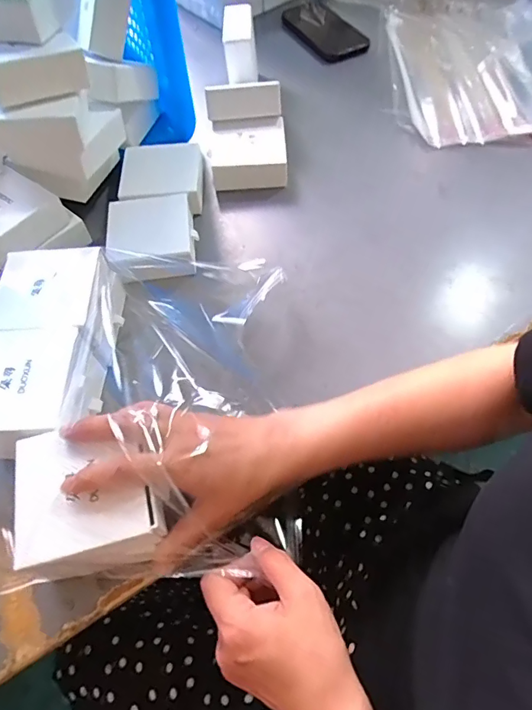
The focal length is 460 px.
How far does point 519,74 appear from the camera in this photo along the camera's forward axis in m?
0.681

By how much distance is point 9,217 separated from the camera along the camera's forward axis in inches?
18.47

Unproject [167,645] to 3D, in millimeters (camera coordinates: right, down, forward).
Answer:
(-99, 293, 465)

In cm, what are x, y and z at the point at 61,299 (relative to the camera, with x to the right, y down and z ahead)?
(-18.3, -5.0, 41.2)

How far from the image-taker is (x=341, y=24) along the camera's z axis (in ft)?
2.747

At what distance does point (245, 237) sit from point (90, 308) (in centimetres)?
21.0

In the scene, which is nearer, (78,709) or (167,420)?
(167,420)

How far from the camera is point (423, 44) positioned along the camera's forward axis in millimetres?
724

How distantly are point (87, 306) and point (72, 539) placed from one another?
19.5 centimetres

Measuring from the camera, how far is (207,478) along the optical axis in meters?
0.323

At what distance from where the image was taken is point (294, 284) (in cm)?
49.7

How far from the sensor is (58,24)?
45.3cm

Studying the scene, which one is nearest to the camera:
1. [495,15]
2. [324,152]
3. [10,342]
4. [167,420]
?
[167,420]

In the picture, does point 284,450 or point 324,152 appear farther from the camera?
point 324,152

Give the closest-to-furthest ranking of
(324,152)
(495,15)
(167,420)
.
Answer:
(167,420) → (324,152) → (495,15)

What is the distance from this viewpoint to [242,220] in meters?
0.552

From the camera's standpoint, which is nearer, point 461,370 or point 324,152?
point 461,370

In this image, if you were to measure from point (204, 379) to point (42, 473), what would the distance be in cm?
16.5

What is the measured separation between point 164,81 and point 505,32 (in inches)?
21.39

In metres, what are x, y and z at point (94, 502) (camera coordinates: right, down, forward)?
(-0.118, 0.101, 0.318)

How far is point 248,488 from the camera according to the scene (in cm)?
32.7

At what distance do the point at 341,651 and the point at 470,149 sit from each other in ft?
1.927

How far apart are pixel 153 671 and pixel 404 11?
1.015 metres
